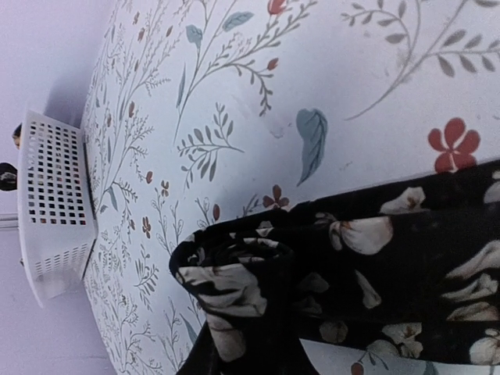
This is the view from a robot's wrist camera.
**Please report the left/right offset of the white basket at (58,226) from the gripper. (in cm)**
It's 23.0cm to the left.

**Is the white basket beyond where the jaws end up after a 9cm advance along their pointing direction? Return a boolean.**
true

